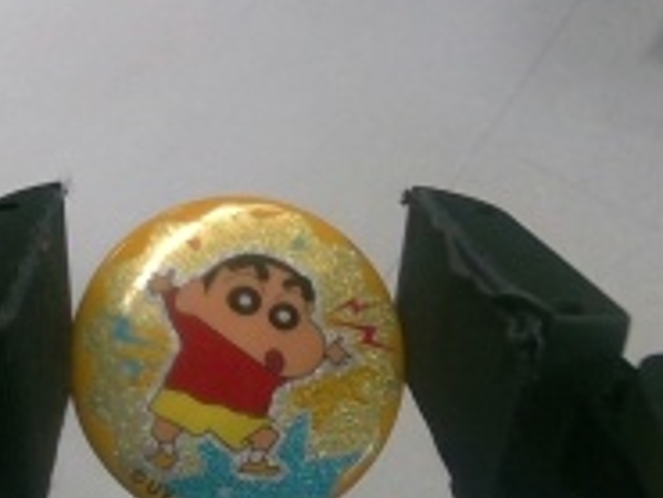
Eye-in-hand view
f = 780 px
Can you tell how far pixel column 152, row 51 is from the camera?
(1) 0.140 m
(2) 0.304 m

(2)

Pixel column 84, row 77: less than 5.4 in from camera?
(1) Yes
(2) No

(2)

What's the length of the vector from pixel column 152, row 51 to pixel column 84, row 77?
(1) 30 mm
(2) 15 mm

(1)

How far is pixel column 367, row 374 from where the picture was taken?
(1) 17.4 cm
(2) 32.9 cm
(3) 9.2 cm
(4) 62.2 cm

(3)

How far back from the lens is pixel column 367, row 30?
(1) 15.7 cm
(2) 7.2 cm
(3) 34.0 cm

(3)

